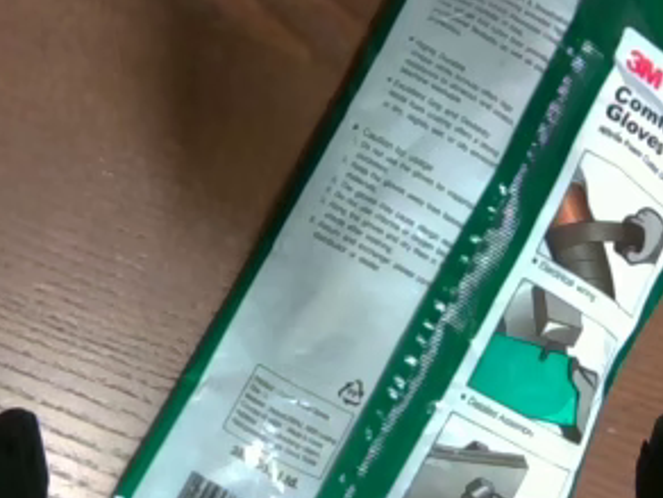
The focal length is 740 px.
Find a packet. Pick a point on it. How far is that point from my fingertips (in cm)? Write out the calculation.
Where the fingertips would meet: at (330, 454), depth ~ 9.5 cm
Packet: at (591, 44), depth ~ 24.4 cm
Forward = object depth - fingertip depth = 24.4 - 9.5 = 14.9 cm
Right of the fingertips ~ 8.5 cm
Down from the fingertips ~ -8.3 cm
Straight-line distance = sqrt(forward**2 + right**2 + down**2) = sqrt(14.9**2 + 8.5**2 + (-8.3)**2) = 19.1 cm
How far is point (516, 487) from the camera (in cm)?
23.5
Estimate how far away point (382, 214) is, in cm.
22.9
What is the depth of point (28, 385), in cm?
22.5
